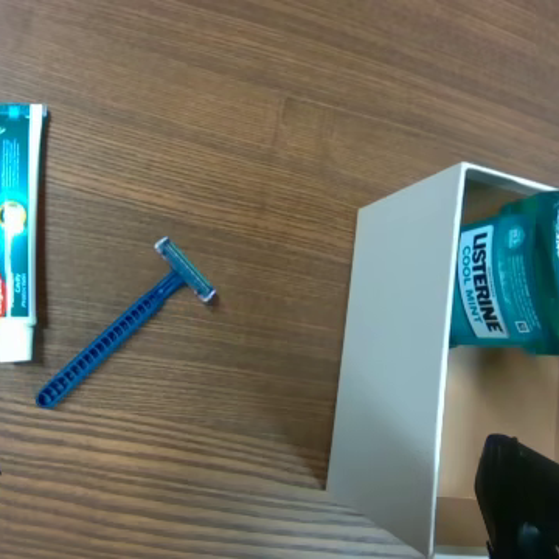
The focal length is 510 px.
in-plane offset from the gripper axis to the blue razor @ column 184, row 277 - left 0.03 m, down 0.05 m
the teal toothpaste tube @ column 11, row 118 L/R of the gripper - left
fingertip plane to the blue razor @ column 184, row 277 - 0.19 m
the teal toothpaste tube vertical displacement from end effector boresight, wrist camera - up 0.03 m
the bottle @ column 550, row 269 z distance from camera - 0.22 m
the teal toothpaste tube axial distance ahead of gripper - 0.22 m
